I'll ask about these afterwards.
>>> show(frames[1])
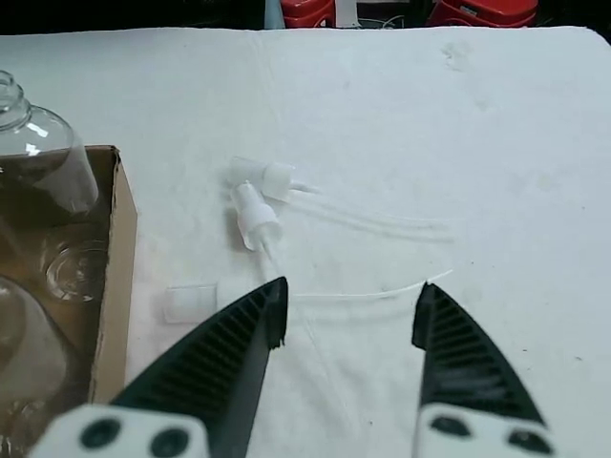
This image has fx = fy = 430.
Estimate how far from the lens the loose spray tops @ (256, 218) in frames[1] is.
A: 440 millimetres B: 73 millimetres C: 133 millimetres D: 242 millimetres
D
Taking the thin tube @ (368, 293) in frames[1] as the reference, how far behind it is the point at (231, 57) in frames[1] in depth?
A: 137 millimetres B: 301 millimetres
A
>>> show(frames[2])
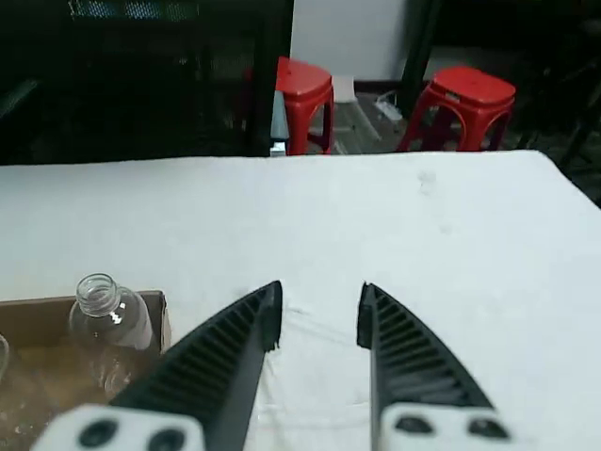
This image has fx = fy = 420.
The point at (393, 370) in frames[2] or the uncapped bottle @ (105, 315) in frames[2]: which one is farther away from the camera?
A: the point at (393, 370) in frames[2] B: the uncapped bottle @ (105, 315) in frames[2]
B
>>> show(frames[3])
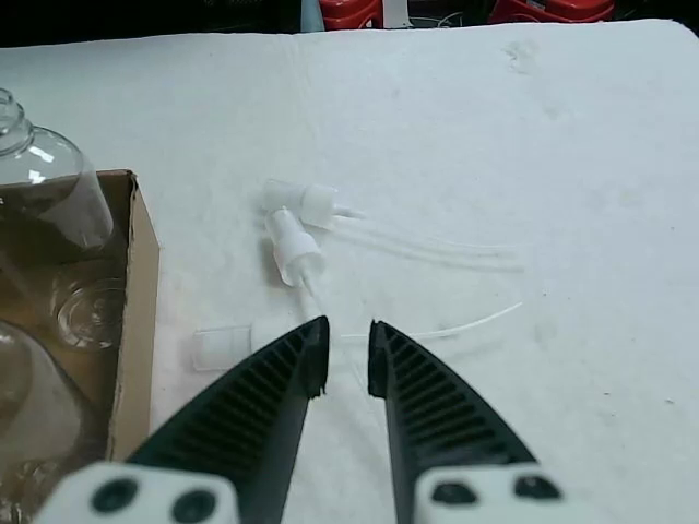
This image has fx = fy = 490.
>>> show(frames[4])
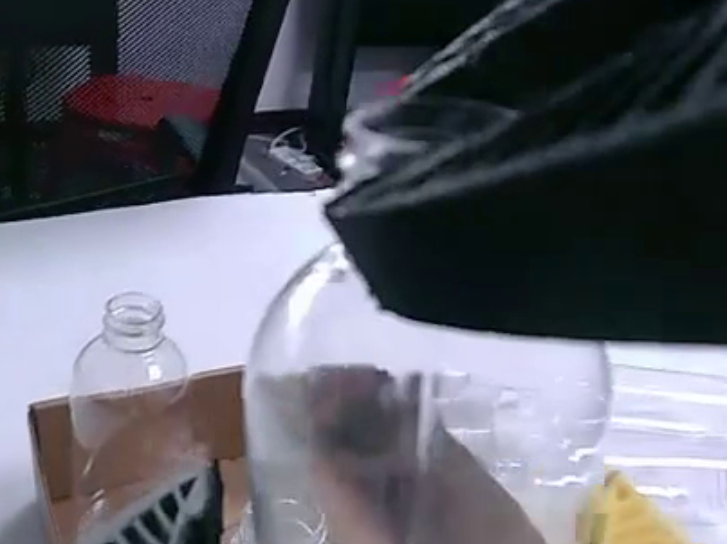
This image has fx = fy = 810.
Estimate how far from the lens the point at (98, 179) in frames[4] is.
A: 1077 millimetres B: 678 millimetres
B
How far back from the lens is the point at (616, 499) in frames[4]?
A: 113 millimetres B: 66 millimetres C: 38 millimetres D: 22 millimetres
A
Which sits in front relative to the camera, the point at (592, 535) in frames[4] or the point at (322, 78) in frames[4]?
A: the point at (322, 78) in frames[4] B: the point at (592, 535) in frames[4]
B
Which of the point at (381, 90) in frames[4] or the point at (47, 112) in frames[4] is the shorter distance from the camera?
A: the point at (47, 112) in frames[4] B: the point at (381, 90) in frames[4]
A
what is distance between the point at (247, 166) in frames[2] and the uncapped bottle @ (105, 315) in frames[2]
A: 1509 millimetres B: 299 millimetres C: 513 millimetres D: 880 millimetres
B
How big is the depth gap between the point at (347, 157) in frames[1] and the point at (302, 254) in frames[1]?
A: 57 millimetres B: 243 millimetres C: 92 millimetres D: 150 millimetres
A
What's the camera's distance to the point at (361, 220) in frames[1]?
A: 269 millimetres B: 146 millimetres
A
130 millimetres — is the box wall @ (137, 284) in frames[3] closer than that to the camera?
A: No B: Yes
A
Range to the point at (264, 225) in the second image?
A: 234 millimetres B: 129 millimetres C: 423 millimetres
C
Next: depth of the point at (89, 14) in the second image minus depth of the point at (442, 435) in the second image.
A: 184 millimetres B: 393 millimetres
B
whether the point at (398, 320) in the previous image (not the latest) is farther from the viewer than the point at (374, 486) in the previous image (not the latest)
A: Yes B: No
A
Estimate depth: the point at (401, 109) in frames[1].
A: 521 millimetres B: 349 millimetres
B
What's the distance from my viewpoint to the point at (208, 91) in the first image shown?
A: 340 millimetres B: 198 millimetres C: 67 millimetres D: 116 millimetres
A
